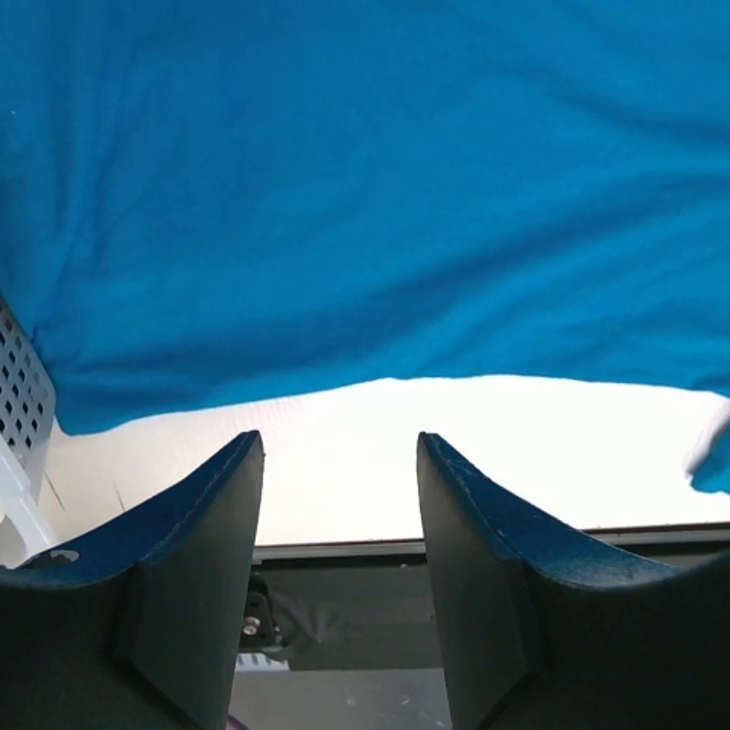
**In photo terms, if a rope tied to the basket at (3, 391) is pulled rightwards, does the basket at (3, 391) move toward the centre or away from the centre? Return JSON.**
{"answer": "toward the centre"}

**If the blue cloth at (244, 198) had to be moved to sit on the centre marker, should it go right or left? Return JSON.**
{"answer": "right"}

